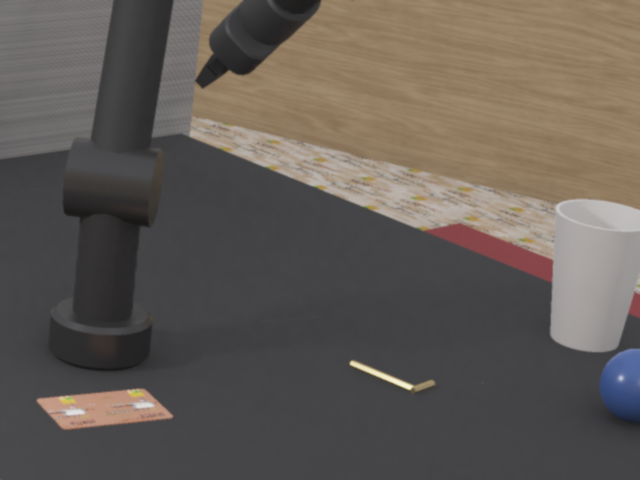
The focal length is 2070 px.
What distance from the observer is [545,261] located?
126.29 inches

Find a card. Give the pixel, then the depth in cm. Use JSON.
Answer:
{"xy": [104, 409], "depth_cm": 149.8}

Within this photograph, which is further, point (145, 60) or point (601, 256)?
point (601, 256)

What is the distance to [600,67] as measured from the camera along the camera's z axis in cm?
508.9

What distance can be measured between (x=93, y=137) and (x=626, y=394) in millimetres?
445

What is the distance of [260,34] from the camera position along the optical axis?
6.319 ft

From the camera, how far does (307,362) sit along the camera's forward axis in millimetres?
1634

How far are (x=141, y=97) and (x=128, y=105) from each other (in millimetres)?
12

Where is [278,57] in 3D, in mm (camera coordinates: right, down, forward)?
(-109, -481, 5466)

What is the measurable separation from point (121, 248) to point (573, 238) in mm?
386

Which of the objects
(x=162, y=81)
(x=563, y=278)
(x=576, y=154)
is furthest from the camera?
(x=576, y=154)

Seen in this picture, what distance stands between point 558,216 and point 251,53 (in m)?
0.377

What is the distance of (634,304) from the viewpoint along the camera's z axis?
10.046 ft

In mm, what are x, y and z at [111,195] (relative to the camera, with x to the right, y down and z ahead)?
(-154, -33, 1530)

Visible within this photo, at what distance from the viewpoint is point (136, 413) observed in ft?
4.914

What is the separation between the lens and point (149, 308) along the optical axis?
170.8cm

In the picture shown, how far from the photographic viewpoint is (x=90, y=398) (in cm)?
151.4

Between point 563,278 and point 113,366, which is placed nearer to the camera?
point 113,366
